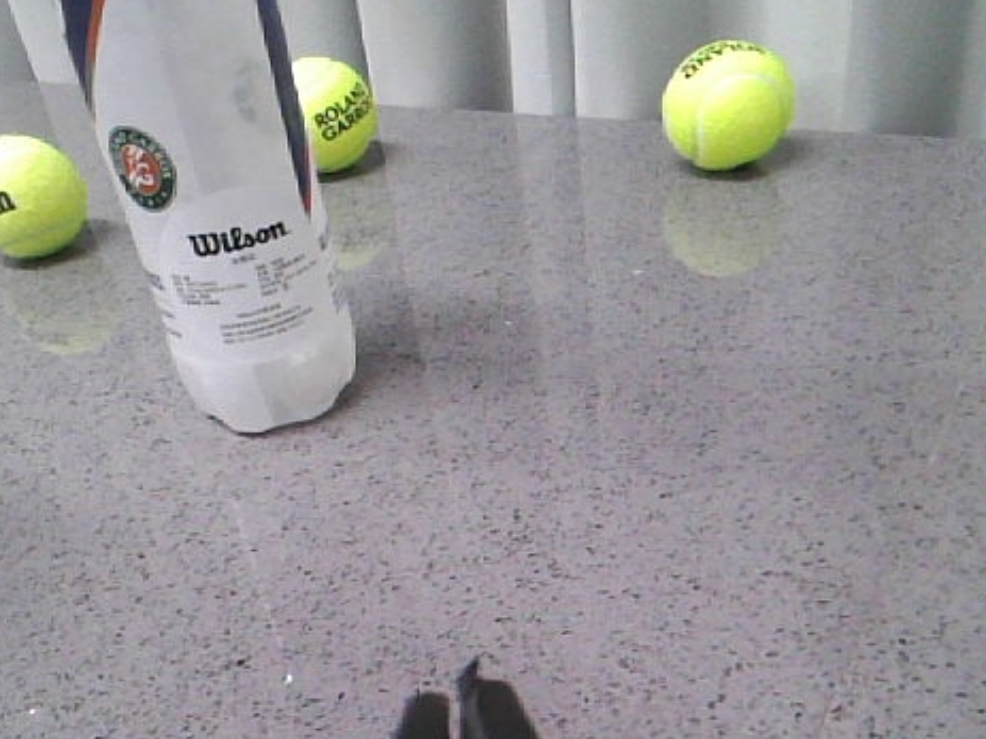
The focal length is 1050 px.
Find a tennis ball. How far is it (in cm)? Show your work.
Position in the image: (731, 94)
Endpoints: (663, 105), (793, 105)
Apparent size = 793 − 663 = 130 px
Real size ≈ 6.8 cm
Depth = focal length × real size ÷ apparent size = 1050 × 6.8 ÷ 130 = 54.9 cm
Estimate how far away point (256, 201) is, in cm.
37.2
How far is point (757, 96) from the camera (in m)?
0.554
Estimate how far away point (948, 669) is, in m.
0.296
